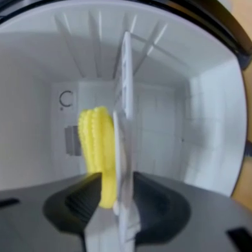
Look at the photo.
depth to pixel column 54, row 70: 6.3 inches.
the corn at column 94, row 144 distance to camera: 3.7 inches.
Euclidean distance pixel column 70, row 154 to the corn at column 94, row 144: 8.0 inches.
